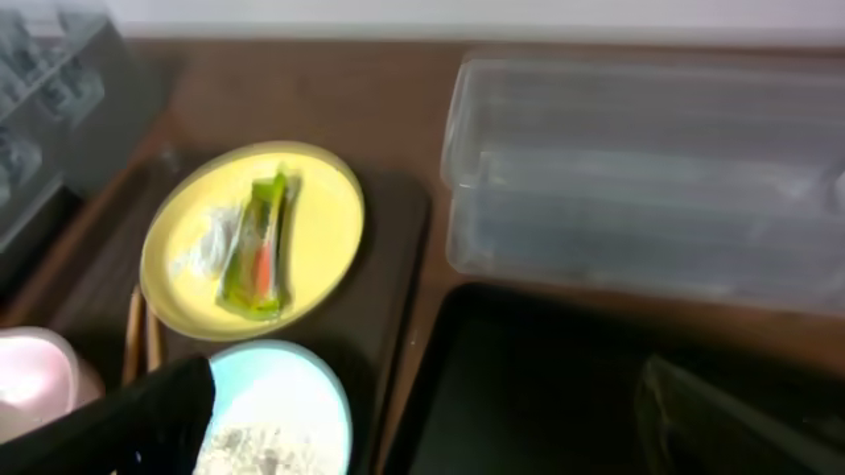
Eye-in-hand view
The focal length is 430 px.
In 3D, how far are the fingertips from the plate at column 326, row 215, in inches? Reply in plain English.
Approximately 11.8 inches.

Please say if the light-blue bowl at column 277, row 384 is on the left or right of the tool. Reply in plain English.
Left, as far as I can tell.

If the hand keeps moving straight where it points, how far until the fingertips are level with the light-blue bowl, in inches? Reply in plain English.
Roughly 5.4 inches.

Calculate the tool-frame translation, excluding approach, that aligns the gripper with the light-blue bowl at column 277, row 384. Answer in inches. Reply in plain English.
Go 3.6 inches left and 5.1 inches down.

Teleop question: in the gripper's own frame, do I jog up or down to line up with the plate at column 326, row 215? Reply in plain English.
Move the gripper down.

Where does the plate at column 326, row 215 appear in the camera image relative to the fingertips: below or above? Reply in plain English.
The plate at column 326, row 215 appears above the fingertips in the camera image.

